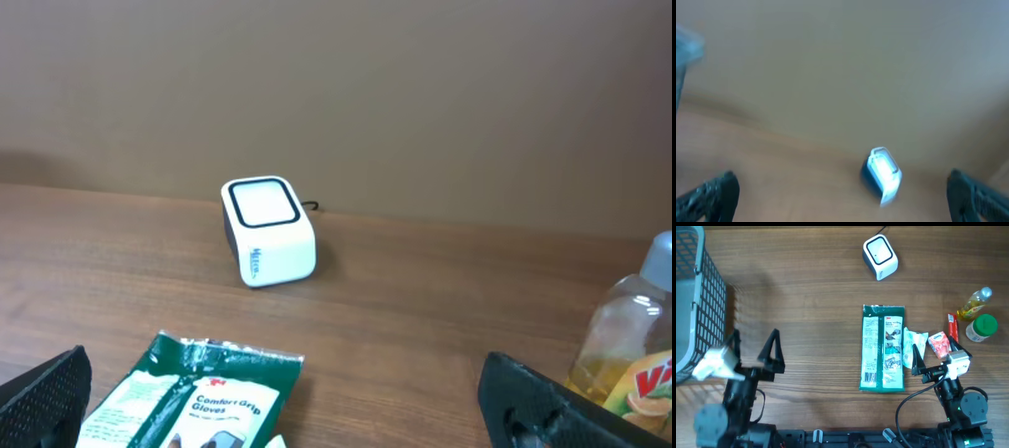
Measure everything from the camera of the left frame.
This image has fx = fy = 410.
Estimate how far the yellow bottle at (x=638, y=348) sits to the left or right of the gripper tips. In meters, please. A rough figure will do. right by 0.20
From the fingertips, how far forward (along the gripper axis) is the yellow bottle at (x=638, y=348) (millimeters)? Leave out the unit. 106
